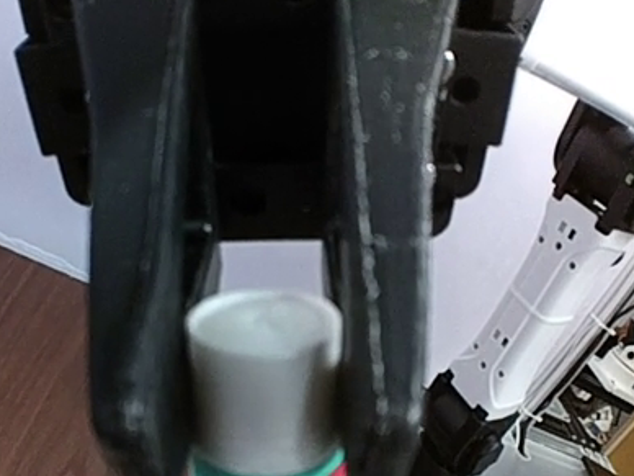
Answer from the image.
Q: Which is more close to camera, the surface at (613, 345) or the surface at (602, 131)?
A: The surface at (602, 131)
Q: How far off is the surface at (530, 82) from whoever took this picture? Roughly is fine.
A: 59cm
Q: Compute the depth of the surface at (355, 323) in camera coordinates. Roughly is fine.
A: 5cm
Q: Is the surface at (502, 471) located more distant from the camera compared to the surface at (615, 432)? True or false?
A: False
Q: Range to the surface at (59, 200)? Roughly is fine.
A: 59cm
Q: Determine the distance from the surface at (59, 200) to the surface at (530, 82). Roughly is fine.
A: 56cm
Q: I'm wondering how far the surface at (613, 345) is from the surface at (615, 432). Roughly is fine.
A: 188cm
